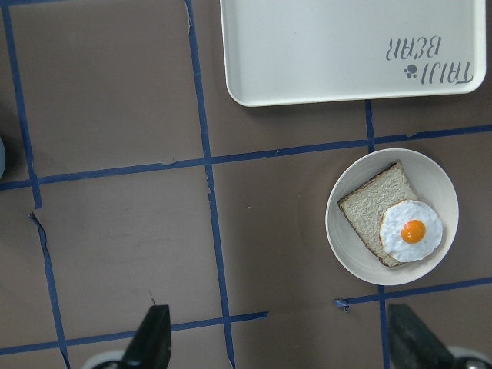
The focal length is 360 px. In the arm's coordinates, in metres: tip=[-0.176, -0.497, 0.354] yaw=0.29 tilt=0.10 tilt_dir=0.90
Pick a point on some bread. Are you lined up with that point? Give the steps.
Bread: at (364, 205)
Where the gripper would land: (237, 212)
Gap right in the picture ≈ 0.183 m
Gap up in the picture ≈ 0.007 m
Picture right, in the arm's axes = (cos(yaw), sin(yaw)) = (cos(0.29), sin(0.29)) = (0.958, 0.286)
Picture up, in the arm's axes = (-sin(yaw), cos(yaw)) = (-0.286, 0.958)
Move = gap right × picture right + gap up × picture up = 0.183 × (0.958, 0.286) + 0.007 × (-0.286, 0.958) = (0.173, 0.059) m
Target = tip + move = (-0.176, -0.497) + (0.173, 0.059) = (-0.003, -0.438) m
Distance to move = √(0.173² + 0.059²) = 0.183 m
Lined up (within 0.02 m)? 0.183 ≥ 0.02, so no
